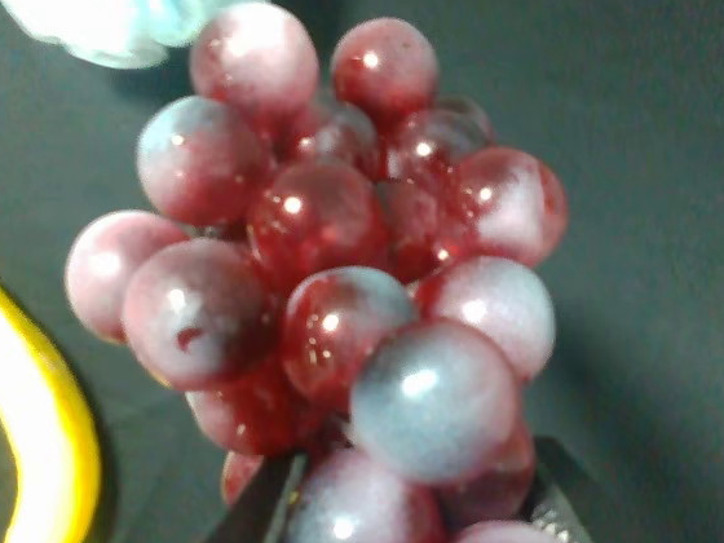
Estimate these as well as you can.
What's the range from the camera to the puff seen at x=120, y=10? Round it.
About 0.33 meters.
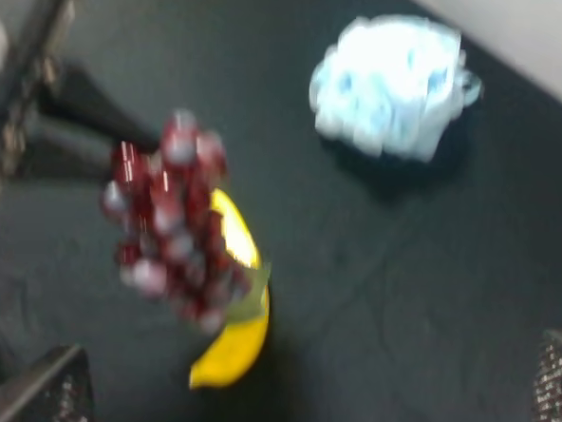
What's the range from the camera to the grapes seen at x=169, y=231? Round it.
About 0.29 meters.
